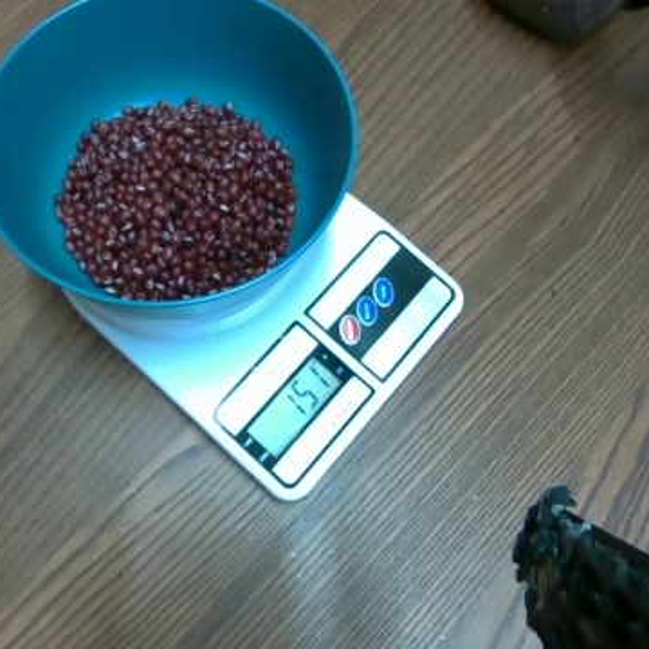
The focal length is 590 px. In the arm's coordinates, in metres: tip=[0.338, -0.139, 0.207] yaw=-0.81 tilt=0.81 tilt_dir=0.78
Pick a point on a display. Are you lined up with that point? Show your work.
Display: pixel (303, 397)
Spot straight below the gripper: (260, 537)
Error right in the image ≈ 0.022 m
Error up in the image ≈ 0.068 m
Image right, in the arm's axes = (cos(yaw), sin(yaw)) = (cos(-0.81), sin(-0.81)) = (0.689, -0.724)
Image up, in the arm's axes = (-sin(yaw), cos(yaw)) = (0.724, 0.689)
Move = error right × image right + error up × image up = 0.022 × (0.689, -0.724) + 0.068 × (0.724, 0.689) = (0.064, 0.031) m
New position = tip + move = (0.338, -0.139) + (0.064, 0.031) = (0.402, -0.108) m
Length of the move = √(0.064² + 0.031²) = 0.071 m
Lined up (within 0.02 m)? 0.071 ≥ 0.02, so no
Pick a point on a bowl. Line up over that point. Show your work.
Bowl: pixel (123, 53)
Spot straight below the gripper: (260, 537)
Error right in the image ≈ -0.070 m
Error up in the image ≈ 0.232 m
Image right, in the arm's axes = (cos(yaw), sin(yaw)) = (cos(-0.81), sin(-0.81)) = (0.689, -0.724)
Image up, in the arm's axes = (-sin(yaw), cos(yaw)) = (0.724, 0.689)
Move = error right × image right + error up × image up = -0.070 × (0.689, -0.724) + 0.232 × (0.724, 0.689) = (0.120, 0.211) m
New position = tip + move = (0.338, -0.139) + (0.120, 0.211) = (0.458, 0.072) m
Length of the move = √(0.120² + 0.211²) = 0.243 m
Lined up already (within 0.02 m)? 0.243 ≥ 0.02, so no
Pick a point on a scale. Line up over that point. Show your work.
Scale: pixel (282, 368)
Spot straight below the gripper: (260, 537)
Error right in the image ≈ 0.011 m
Error up in the image ≈ 0.083 m
Image right, in the arm's axes = (cos(yaw), sin(yaw)) = (cos(-0.81), sin(-0.81)) = (0.689, -0.724)
Image up, in the arm's axes = (-sin(yaw), cos(yaw)) = (0.724, 0.689)
Move = error right × image right + error up × image up = 0.011 × (0.689, -0.724) + 0.083 × (0.724, 0.689) = (0.068, 0.049) m
New position = tip + move = (0.338, -0.139) + (0.068, 0.049) = (0.406, -0.090) m
Length of the move = √(0.068² + 0.049²) = 0.084 m
Lined up already (within 0.02 m)? 0.084 ≥ 0.02, so no
